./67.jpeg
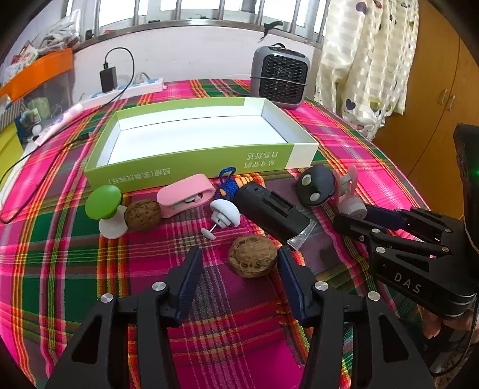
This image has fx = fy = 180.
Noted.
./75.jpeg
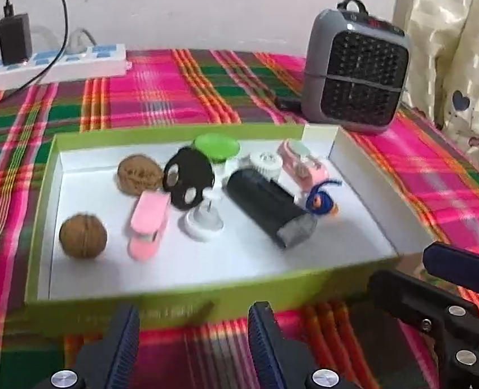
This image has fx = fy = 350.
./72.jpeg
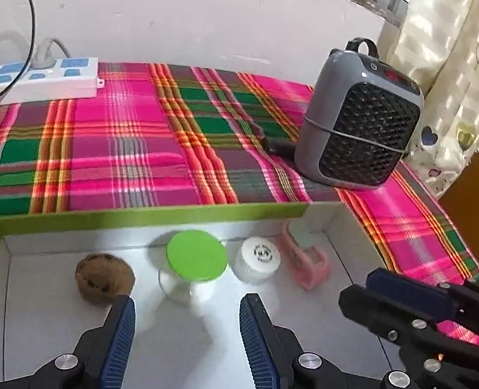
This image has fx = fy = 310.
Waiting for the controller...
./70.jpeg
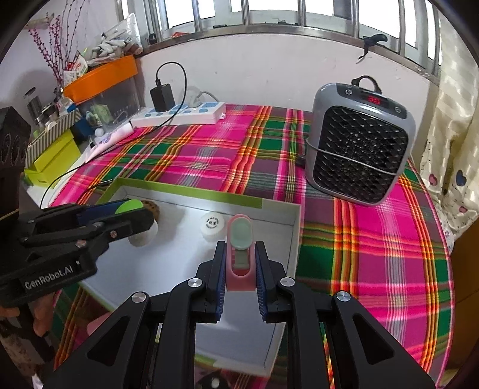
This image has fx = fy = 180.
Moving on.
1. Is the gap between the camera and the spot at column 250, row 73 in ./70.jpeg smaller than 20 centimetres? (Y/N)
N
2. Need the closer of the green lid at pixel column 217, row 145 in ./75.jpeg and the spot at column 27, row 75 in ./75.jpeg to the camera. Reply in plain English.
The green lid at pixel column 217, row 145 in ./75.jpeg sits closer.
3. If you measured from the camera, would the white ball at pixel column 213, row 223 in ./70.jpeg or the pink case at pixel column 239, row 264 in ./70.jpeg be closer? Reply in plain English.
The pink case is in front.
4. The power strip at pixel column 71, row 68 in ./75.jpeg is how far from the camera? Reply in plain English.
38.2 centimetres, roughly.
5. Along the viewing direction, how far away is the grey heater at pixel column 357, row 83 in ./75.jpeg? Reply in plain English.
Approximately 33.5 centimetres.
